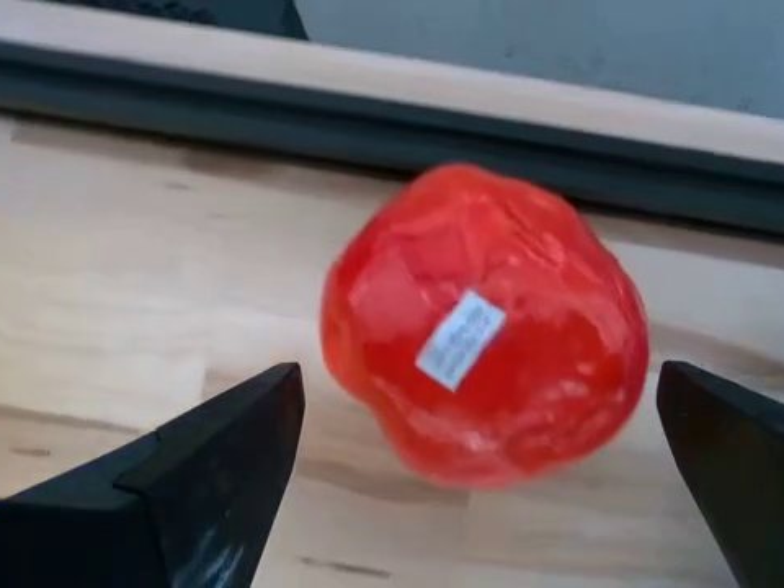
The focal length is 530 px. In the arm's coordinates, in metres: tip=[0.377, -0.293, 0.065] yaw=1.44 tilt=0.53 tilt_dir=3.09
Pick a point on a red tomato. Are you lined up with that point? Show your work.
Red tomato: at (485, 327)
Going straight down, the gripper lands at: (484, 387)
Gap right in the image ~ 0.000 m
Gap up in the image ~ 0.012 m
Image right, in the arm's axes = (cos(yaw), sin(yaw)) = (cos(1.44), sin(1.44)) = (0.130, 0.991)
Image up, in the arm's axes = (-sin(yaw), cos(yaw)) = (-0.991, 0.130)
Move = gap right * image right + gap up * image up = 0.000 * (0.130, 0.991) + 0.012 * (-0.991, 0.130) = (-0.012, 0.002) m
New position = tip + move = (0.377, -0.293) + (-0.012, 0.002) = (0.365, -0.291) m
Length of the move = sqrt((-0.012)**2 + 0.002**2) = 0.012 m
Lined up (within 0.02 m)? 0.012 < 0.02, so yes
